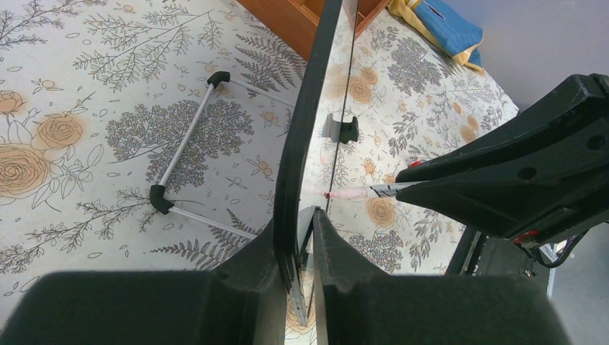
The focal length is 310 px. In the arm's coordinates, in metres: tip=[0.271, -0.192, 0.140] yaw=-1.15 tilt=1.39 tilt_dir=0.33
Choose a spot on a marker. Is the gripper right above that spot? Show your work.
Marker: pixel (377, 190)
Spot straight below the gripper: (234, 267)
Offset right in the picture ≈ 0.078 m
Offset up in the picture ≈ 0.045 m
Picture right, in the arm's axes = (cos(yaw), sin(yaw)) = (cos(-1.15), sin(-1.15)) = (0.408, -0.913)
Picture up, in the arm's axes = (-sin(yaw), cos(yaw)) = (0.913, 0.408)
Move = offset right * picture right + offset up * picture up = 0.078 * (0.408, -0.913) + 0.045 * (0.913, 0.408) = (0.073, -0.053) m
Target = tip + move = (0.271, -0.192) + (0.073, -0.053) = (0.344, -0.245) m
Distance to move = sqrt(0.073^2 + (-0.053)^2) = 0.090 m
Lined up (within 0.02 m)? 0.090 >= 0.02, so no
